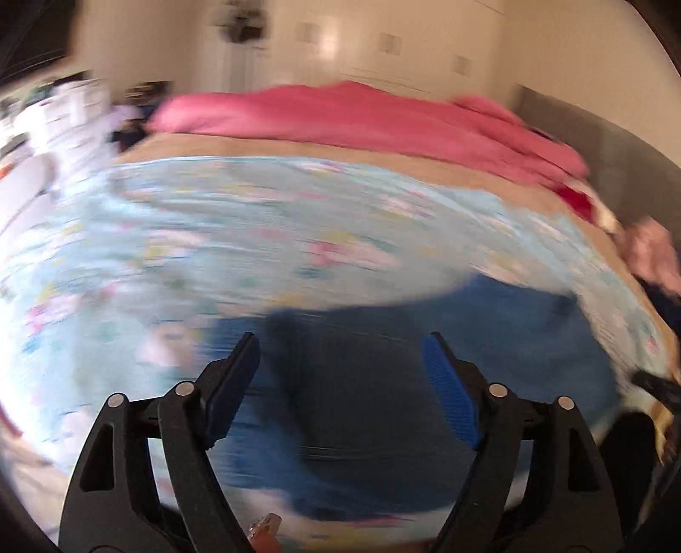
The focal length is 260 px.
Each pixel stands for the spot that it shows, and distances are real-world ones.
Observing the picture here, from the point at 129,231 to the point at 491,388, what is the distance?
42.1 cm

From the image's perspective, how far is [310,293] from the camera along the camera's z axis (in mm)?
260

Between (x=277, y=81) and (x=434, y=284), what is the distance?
2707 mm

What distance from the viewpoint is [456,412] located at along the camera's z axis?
0.070 meters

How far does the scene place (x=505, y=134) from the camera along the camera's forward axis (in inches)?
35.07

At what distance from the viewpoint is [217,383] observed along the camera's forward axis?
0.071 metres

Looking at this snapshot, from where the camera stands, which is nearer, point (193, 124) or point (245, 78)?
point (193, 124)

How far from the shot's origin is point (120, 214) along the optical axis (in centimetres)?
30.3

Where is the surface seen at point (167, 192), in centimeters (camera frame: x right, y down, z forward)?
(-29.7, -13.5, 36.8)

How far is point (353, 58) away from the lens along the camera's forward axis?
1.925 metres

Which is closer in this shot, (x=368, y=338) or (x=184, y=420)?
(x=184, y=420)

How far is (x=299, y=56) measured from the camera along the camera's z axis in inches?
74.30

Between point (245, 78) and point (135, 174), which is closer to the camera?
point (135, 174)

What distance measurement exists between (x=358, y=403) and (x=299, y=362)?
5.2 centimetres

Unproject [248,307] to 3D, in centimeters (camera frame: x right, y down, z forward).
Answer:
(-8.5, 3.4, 23.2)

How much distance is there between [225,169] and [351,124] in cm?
39.5

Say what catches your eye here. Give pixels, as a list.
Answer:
- grey headboard [596, 141]
- pants [426, 383]

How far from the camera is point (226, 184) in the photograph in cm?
40.2
